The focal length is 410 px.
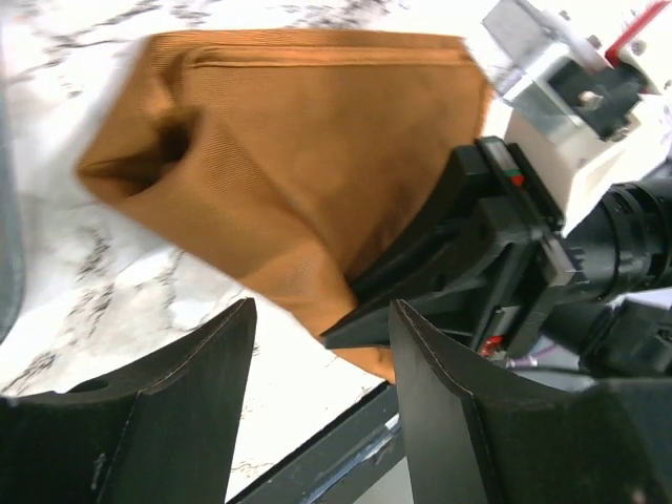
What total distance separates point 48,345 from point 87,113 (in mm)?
91

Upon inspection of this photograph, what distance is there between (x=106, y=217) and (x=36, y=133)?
3.5 centimetres

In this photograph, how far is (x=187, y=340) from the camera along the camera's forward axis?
0.10 meters

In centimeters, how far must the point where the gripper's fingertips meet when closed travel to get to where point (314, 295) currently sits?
4.7

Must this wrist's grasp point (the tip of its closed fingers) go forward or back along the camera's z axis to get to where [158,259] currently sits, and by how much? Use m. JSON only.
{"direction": "forward", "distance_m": 0.022}

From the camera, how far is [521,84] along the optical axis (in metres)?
0.12

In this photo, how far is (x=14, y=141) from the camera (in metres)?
0.13

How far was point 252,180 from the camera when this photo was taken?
0.15 m

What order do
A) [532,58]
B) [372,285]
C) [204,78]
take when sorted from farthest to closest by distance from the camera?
1. [372,285]
2. [204,78]
3. [532,58]

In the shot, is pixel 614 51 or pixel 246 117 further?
pixel 246 117

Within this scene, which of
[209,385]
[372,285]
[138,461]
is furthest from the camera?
[372,285]

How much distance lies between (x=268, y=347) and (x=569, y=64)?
7.53 inches

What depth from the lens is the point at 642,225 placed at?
0.598 feet

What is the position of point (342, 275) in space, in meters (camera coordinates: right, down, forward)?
(0.002, 0.010, 0.213)

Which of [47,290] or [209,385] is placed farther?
[47,290]

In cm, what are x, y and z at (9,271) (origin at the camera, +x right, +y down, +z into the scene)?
(-10.1, 0.4, 12.5)

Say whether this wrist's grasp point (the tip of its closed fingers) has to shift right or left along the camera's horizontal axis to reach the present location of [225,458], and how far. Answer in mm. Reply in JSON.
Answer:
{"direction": "left", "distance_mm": 24}

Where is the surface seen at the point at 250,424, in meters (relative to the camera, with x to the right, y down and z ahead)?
(-0.055, 0.104, 0.255)

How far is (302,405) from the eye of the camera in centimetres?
28.0

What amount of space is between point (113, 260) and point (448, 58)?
0.624ft

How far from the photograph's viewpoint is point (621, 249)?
18.0cm

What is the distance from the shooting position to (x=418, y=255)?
0.21 meters

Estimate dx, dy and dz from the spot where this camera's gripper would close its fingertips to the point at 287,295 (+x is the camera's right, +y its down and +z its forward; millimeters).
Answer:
(-17, -1, 40)

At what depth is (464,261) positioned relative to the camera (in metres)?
0.17

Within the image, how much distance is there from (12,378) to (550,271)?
210 millimetres

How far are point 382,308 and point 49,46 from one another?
161 millimetres

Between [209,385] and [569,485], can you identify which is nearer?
[569,485]
